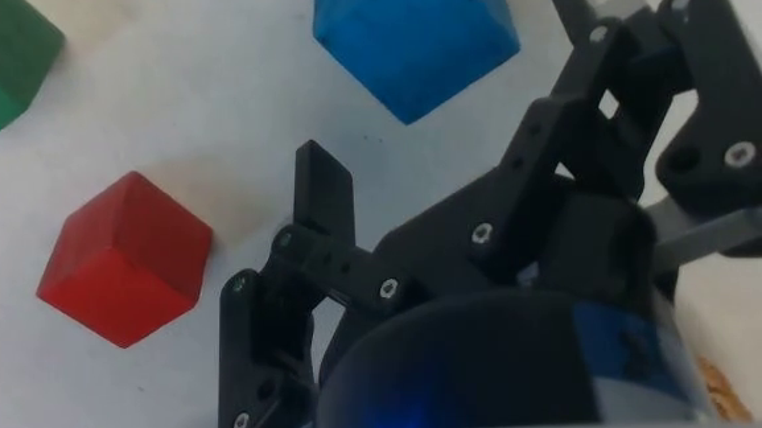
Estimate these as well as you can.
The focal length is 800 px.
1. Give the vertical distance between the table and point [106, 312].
5.0 cm
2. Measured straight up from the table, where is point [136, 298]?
5.0 cm
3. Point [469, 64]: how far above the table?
5.1 cm
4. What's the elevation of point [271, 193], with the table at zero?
0.0 cm
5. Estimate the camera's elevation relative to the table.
27.6 cm
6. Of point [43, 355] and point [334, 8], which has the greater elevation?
point [334, 8]
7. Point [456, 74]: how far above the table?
5.1 cm
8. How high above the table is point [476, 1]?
5.0 cm
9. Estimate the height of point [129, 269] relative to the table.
5.0 cm
